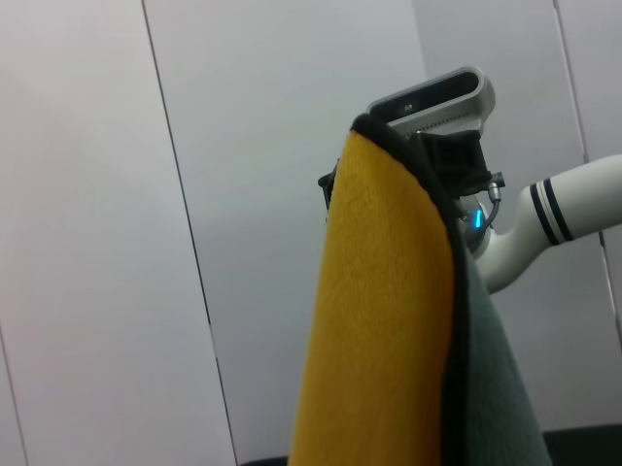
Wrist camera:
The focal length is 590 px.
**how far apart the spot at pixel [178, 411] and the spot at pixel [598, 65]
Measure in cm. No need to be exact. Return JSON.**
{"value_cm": 95}

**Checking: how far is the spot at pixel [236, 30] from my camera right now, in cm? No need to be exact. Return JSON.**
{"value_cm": 86}

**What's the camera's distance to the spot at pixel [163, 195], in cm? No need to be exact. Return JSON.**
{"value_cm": 84}

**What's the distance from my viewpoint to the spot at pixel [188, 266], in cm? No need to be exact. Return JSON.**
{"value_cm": 86}

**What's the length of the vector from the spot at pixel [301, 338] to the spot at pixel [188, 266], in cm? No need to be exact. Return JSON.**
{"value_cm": 20}

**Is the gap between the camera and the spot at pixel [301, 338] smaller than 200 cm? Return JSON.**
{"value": true}

